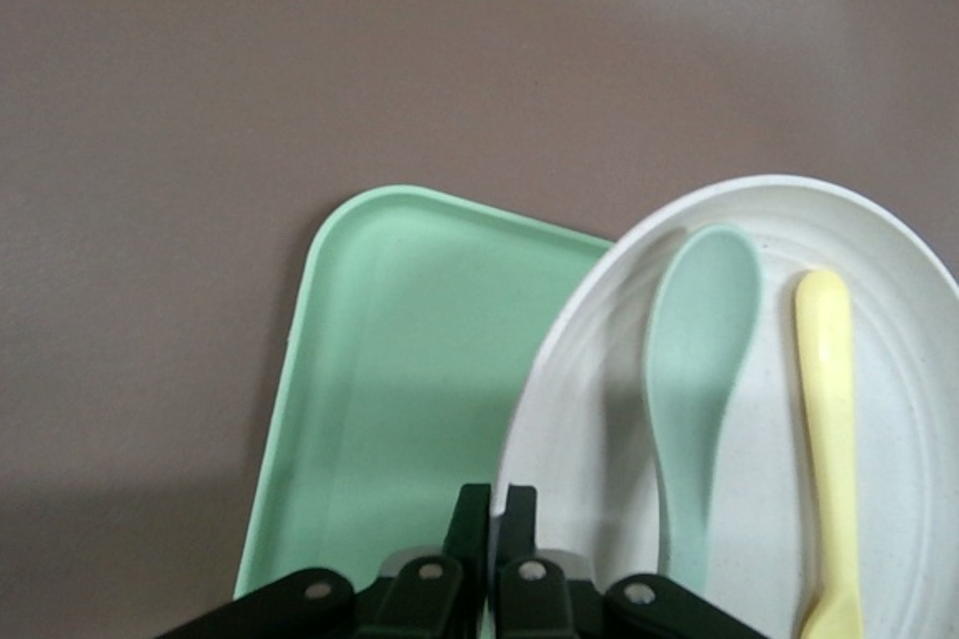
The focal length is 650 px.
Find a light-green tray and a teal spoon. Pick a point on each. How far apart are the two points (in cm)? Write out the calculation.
Light-green tray: pixel (435, 293), depth: about 23.6 cm
Teal spoon: pixel (705, 310), depth: about 17.7 cm
Offset across the image: about 8.3 cm
Depth offset = 23.6 - 17.7 = 5.9 cm
Straight-line distance = sqrt(offset across the image^2 + depth offset^2) = sqrt(8.3^2 + 5.9^2) = 10.2 cm
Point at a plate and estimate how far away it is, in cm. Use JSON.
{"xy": [938, 456], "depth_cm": 20.4}
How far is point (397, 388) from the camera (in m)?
0.228
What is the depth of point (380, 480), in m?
0.223
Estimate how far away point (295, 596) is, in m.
0.108
